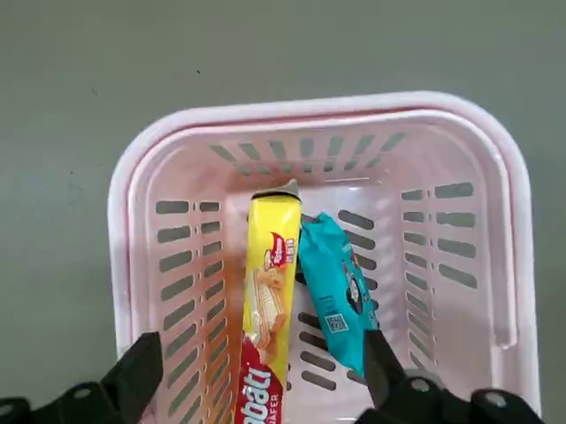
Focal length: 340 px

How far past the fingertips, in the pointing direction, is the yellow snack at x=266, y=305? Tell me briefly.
6.1 cm more.
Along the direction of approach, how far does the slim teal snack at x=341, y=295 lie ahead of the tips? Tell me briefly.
10.5 cm or so.
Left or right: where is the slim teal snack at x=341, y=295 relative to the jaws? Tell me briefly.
Going by the photo, right.
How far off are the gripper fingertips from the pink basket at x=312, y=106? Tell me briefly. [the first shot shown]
10.7 cm in a straight line.
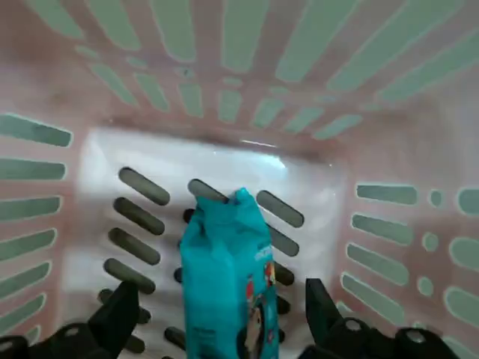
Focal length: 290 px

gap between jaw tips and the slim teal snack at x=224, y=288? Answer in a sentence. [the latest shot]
I estimate 3.0 cm.
